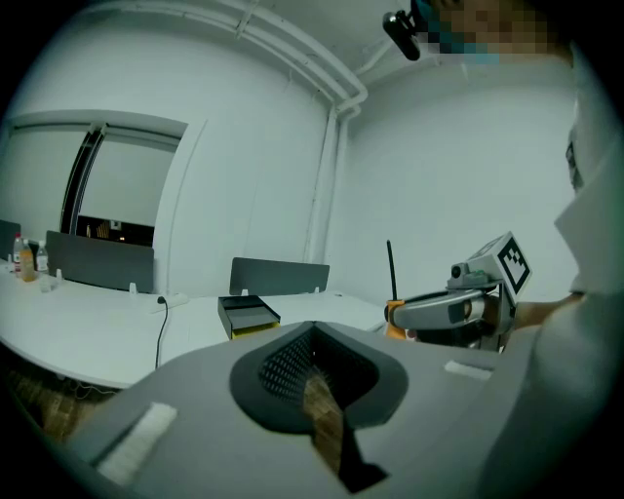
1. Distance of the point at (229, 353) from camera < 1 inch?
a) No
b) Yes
a) No
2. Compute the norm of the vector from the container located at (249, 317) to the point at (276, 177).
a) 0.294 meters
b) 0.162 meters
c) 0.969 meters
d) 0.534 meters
c) 0.969 meters
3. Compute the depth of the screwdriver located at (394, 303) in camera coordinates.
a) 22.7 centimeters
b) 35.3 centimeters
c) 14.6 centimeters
c) 14.6 centimeters
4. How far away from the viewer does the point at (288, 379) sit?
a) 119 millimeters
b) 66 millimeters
b) 66 millimeters
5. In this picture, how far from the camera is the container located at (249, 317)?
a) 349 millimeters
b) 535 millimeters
b) 535 millimeters
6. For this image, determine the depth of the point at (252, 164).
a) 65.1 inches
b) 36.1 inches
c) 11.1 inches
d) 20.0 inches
b) 36.1 inches
